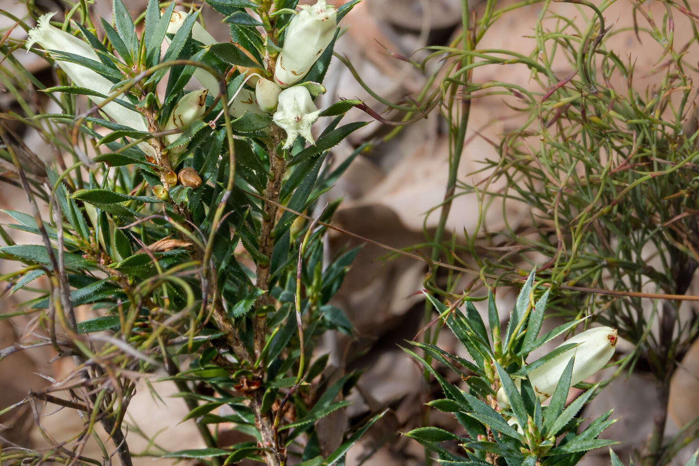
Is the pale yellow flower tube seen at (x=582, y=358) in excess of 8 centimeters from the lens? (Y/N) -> Y
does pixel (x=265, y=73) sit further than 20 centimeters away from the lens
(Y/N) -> N
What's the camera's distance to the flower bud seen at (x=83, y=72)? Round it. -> Roughly 13 centimeters
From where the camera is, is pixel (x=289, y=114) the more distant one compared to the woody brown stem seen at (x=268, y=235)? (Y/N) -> N
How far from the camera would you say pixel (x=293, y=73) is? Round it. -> Roughly 13 centimeters
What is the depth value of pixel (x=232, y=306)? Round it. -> Roughly 14 centimeters
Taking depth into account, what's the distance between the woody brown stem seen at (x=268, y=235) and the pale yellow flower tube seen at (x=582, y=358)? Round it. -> Roughly 5 centimeters
